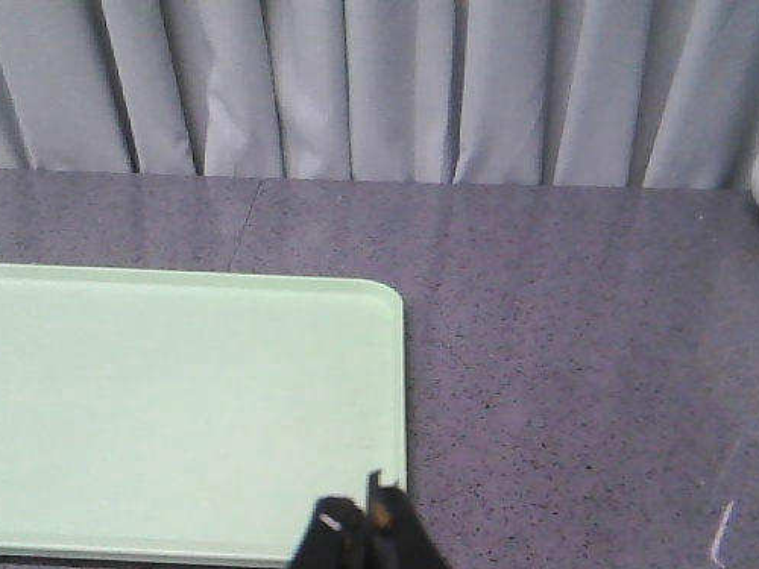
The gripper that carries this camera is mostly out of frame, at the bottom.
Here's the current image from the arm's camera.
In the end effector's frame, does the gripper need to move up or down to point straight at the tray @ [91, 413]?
down

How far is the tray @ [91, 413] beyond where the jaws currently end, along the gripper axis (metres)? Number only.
0.291

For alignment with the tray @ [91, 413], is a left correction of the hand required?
yes

